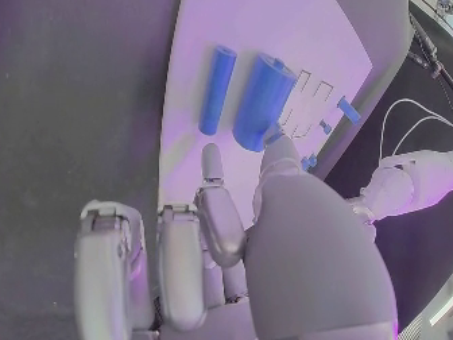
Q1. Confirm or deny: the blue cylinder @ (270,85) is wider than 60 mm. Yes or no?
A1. No

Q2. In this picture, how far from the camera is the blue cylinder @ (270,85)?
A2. The camera is 4.5 in from the blue cylinder @ (270,85).

